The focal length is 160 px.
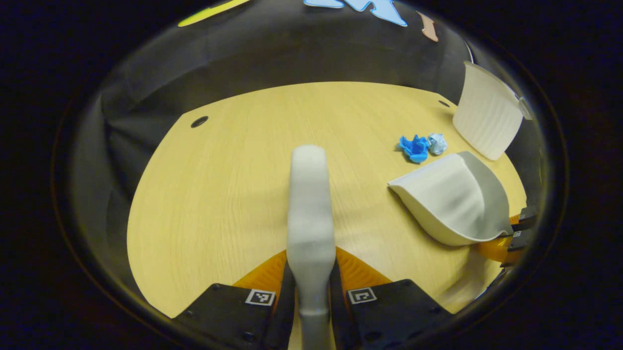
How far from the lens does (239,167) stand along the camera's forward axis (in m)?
0.220

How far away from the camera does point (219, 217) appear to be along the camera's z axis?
0.168 metres

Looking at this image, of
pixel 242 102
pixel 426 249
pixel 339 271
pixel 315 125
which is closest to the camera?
pixel 339 271

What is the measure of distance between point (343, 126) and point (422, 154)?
0.500 feet

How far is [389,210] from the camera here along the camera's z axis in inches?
6.72

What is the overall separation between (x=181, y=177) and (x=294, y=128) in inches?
9.06

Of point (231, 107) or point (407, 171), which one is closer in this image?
point (407, 171)

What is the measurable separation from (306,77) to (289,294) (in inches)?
23.99

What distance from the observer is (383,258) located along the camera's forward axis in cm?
13.3

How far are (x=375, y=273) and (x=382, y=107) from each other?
16.13 inches

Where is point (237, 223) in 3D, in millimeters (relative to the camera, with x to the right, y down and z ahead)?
(-86, 64, 164)

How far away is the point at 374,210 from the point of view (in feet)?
0.564

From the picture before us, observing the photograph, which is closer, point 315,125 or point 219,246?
point 219,246

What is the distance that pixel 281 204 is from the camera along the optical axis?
0.180m

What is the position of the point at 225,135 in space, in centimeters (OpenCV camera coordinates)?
(-17.3, -9.2, 27.8)

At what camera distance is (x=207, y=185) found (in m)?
0.199

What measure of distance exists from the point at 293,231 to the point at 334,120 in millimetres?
258

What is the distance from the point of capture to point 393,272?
121 mm

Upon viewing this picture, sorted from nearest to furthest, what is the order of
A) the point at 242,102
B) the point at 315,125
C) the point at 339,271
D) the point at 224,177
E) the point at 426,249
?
1. the point at 339,271
2. the point at 426,249
3. the point at 224,177
4. the point at 315,125
5. the point at 242,102

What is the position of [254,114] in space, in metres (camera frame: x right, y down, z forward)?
(-0.131, -0.160, 0.325)

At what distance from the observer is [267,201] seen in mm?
183

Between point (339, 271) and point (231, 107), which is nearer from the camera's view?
point (339, 271)

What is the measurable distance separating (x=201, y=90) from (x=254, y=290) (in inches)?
23.52
